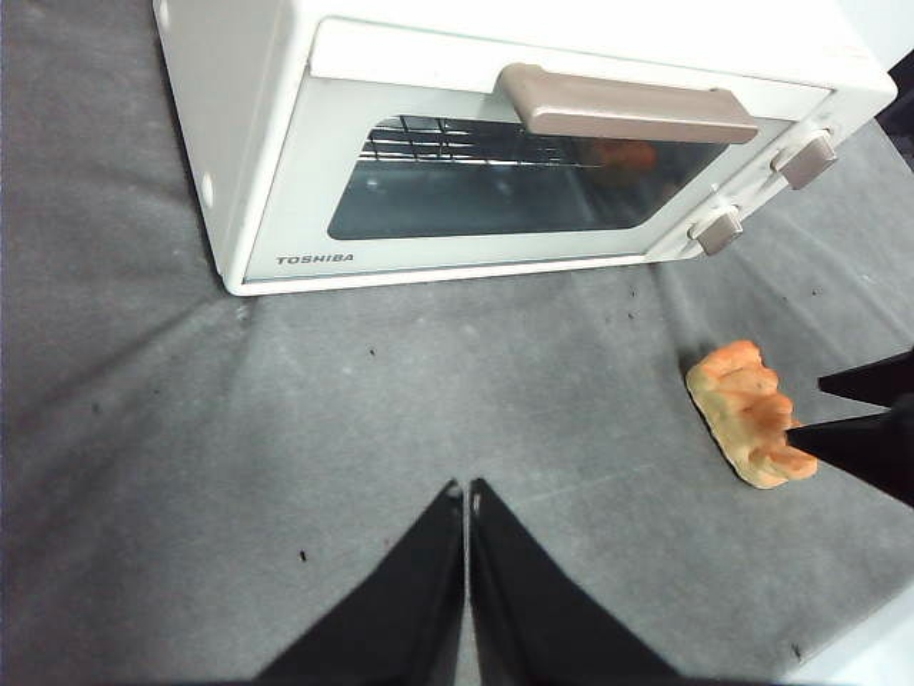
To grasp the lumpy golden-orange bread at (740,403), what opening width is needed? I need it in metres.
Approximately 0.055 meters.

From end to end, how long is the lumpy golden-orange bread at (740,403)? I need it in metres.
Looks like 0.098 meters.

